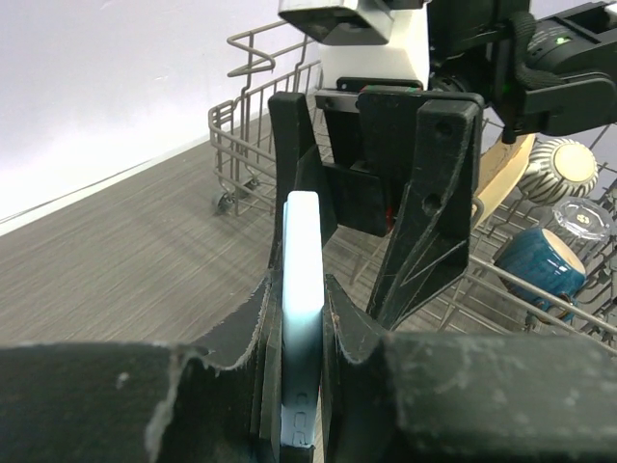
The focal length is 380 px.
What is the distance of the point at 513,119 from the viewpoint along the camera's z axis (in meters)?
0.232

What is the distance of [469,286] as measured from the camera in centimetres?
49.6

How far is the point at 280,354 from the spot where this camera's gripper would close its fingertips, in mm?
51

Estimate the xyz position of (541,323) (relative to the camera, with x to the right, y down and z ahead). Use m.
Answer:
(0.269, 0.104, 0.434)

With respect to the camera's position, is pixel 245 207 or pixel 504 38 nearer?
pixel 504 38

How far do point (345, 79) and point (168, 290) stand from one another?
0.329 meters

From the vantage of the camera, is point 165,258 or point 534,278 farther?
point 165,258

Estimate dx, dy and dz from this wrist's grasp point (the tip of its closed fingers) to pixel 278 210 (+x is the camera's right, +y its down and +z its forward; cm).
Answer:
(-1.5, -3.2, 7.8)

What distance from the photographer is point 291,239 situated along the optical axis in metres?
0.123

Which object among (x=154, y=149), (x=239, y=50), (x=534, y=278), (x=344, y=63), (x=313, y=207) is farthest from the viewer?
(x=239, y=50)

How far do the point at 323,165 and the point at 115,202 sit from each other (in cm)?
40.1

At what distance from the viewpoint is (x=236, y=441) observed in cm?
5.7

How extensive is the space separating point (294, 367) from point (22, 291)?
427mm

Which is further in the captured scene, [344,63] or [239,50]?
[239,50]

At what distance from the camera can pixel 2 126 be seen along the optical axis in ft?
1.427

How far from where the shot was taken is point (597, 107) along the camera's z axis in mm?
221

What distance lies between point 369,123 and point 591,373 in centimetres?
17.7

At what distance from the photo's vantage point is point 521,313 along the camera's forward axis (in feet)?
1.536

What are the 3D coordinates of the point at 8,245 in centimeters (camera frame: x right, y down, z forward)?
(-35.8, 1.4, 44.4)

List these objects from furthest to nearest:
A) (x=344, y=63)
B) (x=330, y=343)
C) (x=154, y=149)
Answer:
(x=154, y=149), (x=344, y=63), (x=330, y=343)

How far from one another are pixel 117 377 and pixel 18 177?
575mm

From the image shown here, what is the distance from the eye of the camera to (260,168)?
1.321ft

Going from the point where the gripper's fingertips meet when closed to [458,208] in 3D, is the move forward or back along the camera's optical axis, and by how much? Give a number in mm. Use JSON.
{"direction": "forward", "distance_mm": 37}

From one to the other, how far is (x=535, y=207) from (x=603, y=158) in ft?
0.874

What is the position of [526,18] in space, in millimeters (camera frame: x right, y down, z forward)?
(121, -120, 209)

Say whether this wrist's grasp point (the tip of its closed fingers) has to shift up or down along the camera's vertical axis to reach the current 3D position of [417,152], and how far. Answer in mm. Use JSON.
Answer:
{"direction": "up", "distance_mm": 54}

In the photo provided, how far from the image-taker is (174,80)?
0.598m
